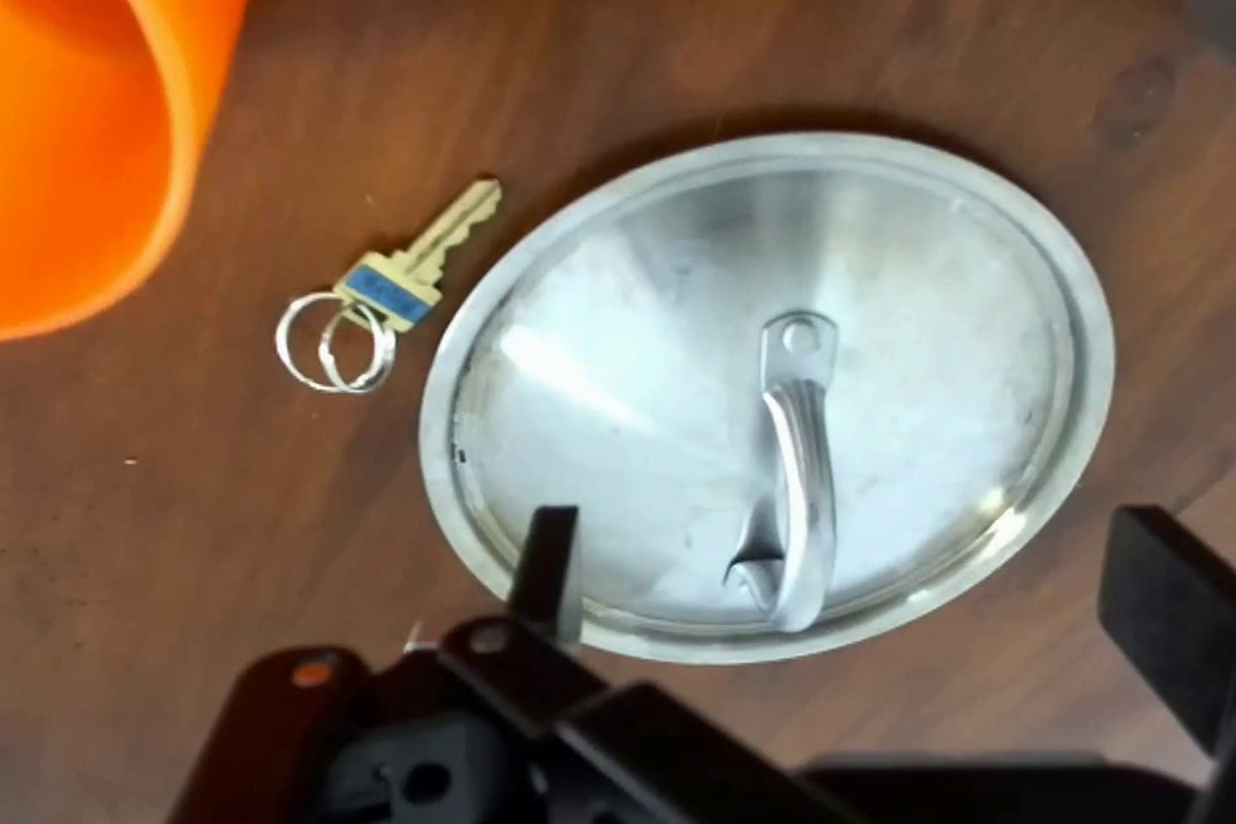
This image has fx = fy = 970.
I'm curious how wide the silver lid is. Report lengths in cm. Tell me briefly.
Roughly 18.7 centimeters.
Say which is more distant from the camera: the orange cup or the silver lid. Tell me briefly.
The silver lid, I'd say.
